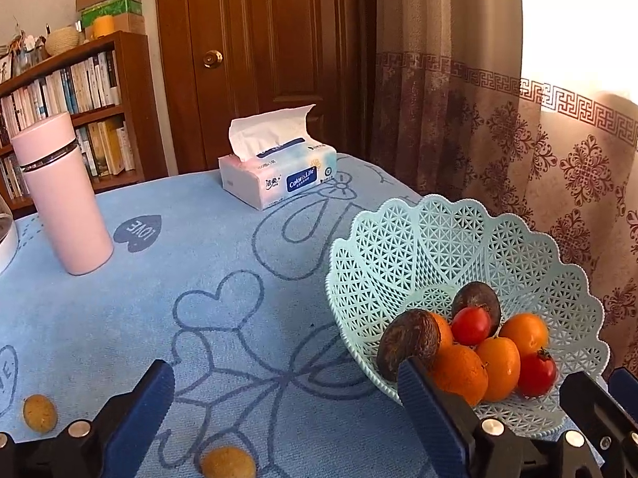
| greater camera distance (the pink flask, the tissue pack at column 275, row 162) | The tissue pack |
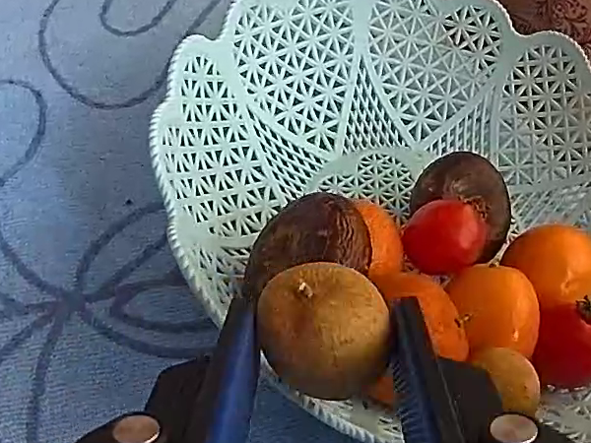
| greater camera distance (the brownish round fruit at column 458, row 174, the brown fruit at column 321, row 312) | The brownish round fruit |
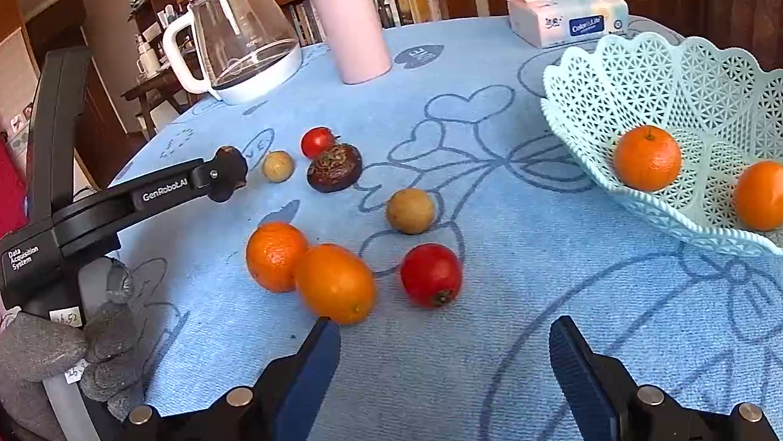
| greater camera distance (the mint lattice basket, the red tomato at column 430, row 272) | The mint lattice basket |
